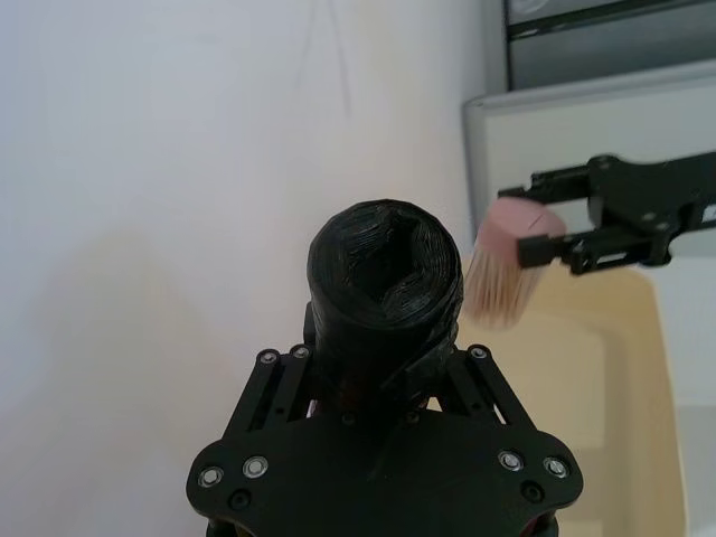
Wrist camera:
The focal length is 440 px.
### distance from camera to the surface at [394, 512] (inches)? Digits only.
3.5

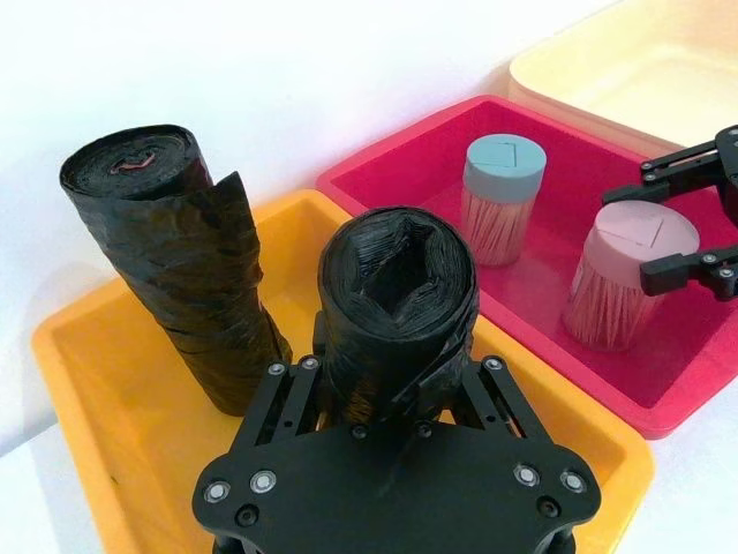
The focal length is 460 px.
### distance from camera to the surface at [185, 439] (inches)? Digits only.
9.9

